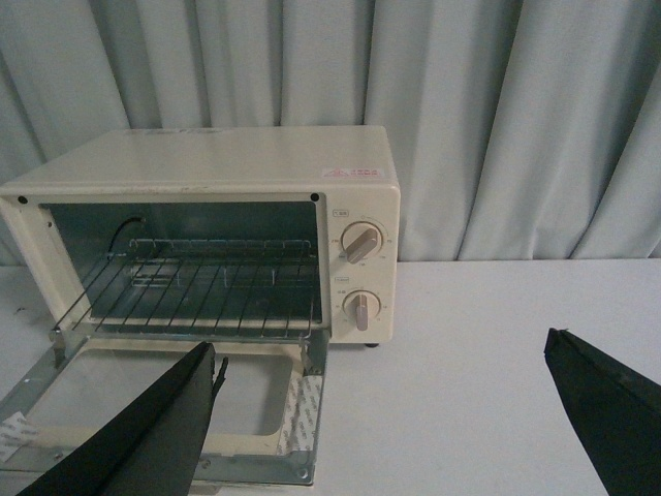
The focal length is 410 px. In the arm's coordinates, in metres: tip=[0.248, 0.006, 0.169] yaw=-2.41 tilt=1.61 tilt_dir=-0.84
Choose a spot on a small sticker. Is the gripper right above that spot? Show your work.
Small sticker: at (17, 433)
Where the gripper would land: below the picture
Gap right in the picture ≈ -0.283 m
Gap up in the picture ≈ 0.158 m
Picture right, in the arm's axes = (cos(yaw), sin(yaw)) = (cos(-2.41), sin(-2.41)) = (-0.744, -0.668)
Picture up, in the arm's axes = (-sin(yaw), cos(yaw)) = (0.668, -0.744)
Move = gap right × picture right + gap up × picture up = -0.283 × (-0.744, -0.668) + 0.158 × (0.668, -0.744) = (0.316, 0.071) m
Goal = tip + move = (0.248, 0.006) + (0.316, 0.071) = (0.564, 0.077) m
Length of the move = √(0.316² + 0.071²) = 0.324 m
Lined up (within 0.02 m)? 0.324 ≥ 0.02, so no
